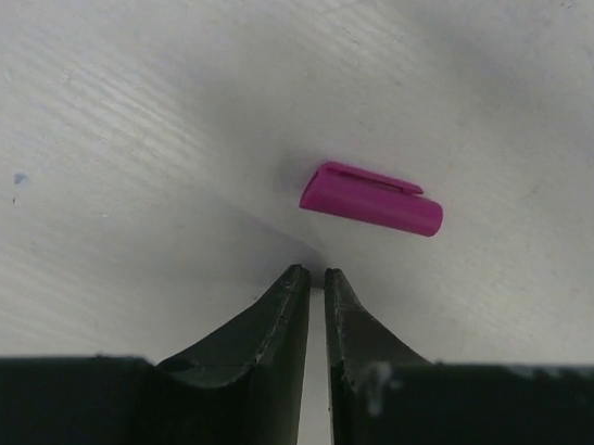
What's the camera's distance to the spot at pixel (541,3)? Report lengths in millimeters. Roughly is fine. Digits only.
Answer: 124
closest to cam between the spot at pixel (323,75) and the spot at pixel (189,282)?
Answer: spot at pixel (323,75)
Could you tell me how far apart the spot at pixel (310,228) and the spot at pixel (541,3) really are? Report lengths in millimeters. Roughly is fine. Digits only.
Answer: 91
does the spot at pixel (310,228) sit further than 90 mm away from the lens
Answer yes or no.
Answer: Yes
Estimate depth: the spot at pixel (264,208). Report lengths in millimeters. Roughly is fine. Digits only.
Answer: 142
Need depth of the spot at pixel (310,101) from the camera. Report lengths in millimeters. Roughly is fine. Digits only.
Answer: 131
